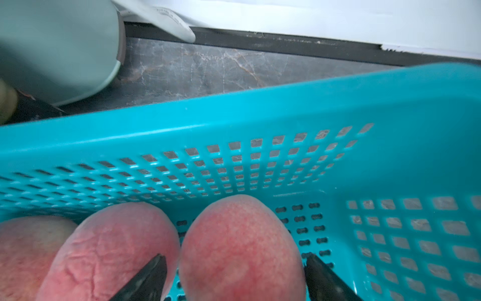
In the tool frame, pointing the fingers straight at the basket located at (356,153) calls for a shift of 7.2 cm right and 4.1 cm up.
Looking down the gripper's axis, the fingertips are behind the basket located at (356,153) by 2.7 cm.
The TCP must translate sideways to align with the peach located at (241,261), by 0.2 cm right.
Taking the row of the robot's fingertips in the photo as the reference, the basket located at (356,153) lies above it.
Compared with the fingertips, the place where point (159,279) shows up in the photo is lower.
